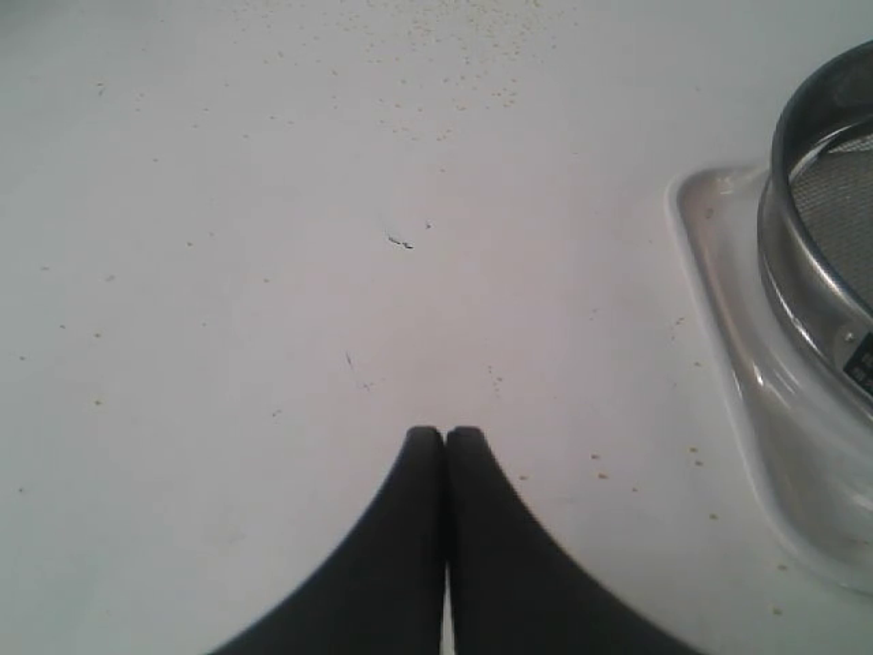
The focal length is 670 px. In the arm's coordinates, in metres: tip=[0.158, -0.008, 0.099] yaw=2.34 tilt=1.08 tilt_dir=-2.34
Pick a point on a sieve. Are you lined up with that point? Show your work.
Sieve: at (819, 258)
Going straight down, the gripper lands at: (457, 643)
Error right in the picture ~ 0.118 m
Error up in the picture ~ 0.097 m
Picture right, in the arm's axes = (cos(yaw), sin(yaw)) = (cos(2.34), sin(2.34)) = (-0.696, 0.718)
Picture up, in the arm's axes = (-sin(yaw), cos(yaw)) = (-0.718, -0.696)
Move = error right * picture right + error up * picture up = 0.118 * (-0.696, 0.718) + 0.097 * (-0.718, -0.696) = (-0.152, 0.017) m
Goal = tip + move = (0.158, -0.008) + (-0.152, 0.017) = (0.006, 0.009) m
Length of the move = sqrt((-0.152)**2 + 0.017**2) = 0.153 m
Lined up (within 0.02 m)? 0.153 >= 0.02, so no
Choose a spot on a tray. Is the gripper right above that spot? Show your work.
Tray: at (722, 314)
Going straight down, the gripper lands at: (457, 643)
Error right in the picture ~ 0.107 m
Error up in the picture ~ 0.118 m
Picture right, in the arm's axes = (cos(yaw), sin(yaw)) = (cos(2.34), sin(2.34)) = (-0.696, 0.718)
Picture up, in the arm's axes = (-sin(yaw), cos(yaw)) = (-0.718, -0.696)
Move = error right * picture right + error up * picture up = 0.107 * (-0.696, 0.718) + 0.118 * (-0.718, -0.696) = (-0.159, -0.005) m
Goal = tip + move = (0.158, -0.008) + (-0.159, -0.005) = (-0.001, -0.013) m
Length of the move = sqrt((-0.159)**2 + (-0.005)**2) = 0.159 m
Lined up (within 0.02 m)? 0.159 >= 0.02, so no
